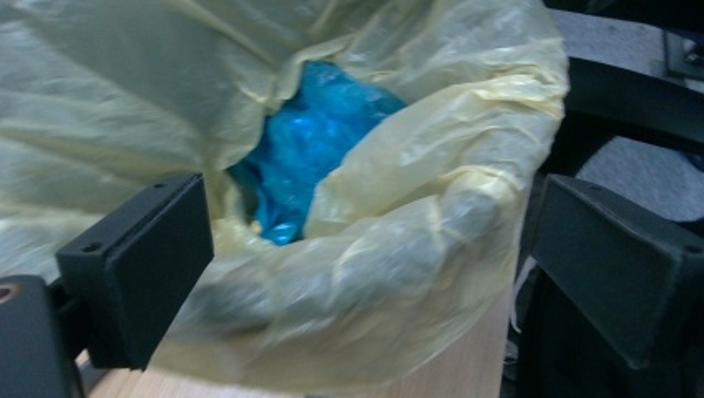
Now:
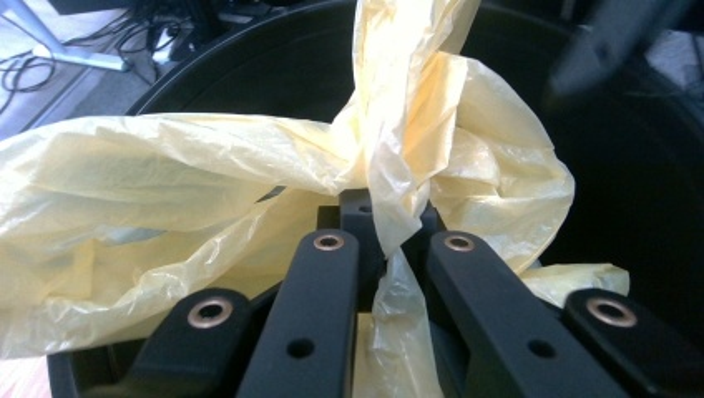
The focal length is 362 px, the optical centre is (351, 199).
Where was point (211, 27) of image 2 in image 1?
out of view
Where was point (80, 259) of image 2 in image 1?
out of view
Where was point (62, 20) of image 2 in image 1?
out of view
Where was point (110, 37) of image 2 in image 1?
out of view
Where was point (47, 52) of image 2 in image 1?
out of view
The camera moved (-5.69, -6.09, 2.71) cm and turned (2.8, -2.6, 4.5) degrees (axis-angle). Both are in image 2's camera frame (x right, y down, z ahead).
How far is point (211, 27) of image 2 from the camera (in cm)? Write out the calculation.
In image 1: out of view, so can't triangulate
Depth ≈ 152.3 cm
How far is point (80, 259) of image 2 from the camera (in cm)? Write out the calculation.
In image 1: out of view, so can't triangulate
Depth ≈ 11.9 cm
